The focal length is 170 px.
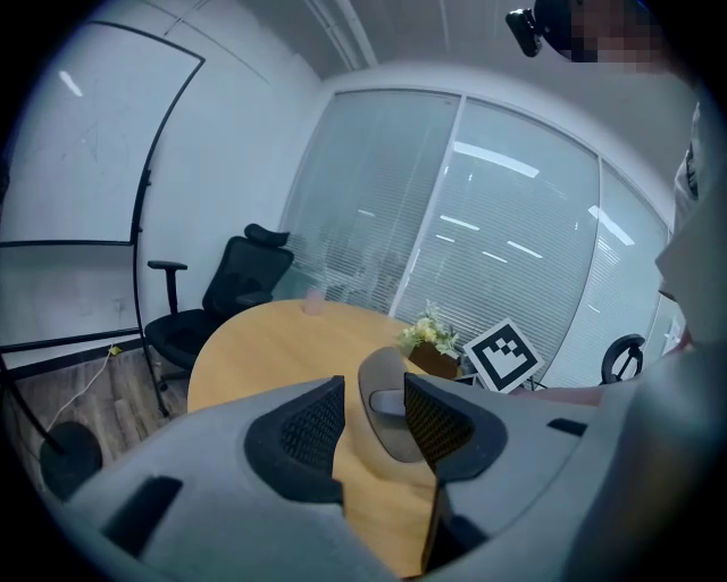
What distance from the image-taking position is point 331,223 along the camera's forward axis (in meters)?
1.092

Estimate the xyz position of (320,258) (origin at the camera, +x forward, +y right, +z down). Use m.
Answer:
(1.142, -0.312, -0.223)

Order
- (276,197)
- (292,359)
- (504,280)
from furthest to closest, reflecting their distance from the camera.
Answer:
(276,197)
(504,280)
(292,359)

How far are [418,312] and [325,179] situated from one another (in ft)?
3.596

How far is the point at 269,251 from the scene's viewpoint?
1053 mm

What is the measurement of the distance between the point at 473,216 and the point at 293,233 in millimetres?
1196

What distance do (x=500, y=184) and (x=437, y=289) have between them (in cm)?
71.1

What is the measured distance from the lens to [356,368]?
0.443 metres

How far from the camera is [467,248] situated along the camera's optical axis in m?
0.832

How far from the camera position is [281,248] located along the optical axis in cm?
108.8

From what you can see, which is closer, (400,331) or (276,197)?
(400,331)

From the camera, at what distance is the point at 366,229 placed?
101.9 centimetres

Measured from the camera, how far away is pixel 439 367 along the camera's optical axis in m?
0.500

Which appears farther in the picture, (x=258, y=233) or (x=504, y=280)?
(x=258, y=233)

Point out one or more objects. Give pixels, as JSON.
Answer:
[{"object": "glasses case", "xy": [386, 398]}]

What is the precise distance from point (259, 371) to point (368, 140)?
54.38 inches

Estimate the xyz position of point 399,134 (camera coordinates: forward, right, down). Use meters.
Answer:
(0.883, 0.214, -1.025)

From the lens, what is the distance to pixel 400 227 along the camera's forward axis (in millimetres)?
952
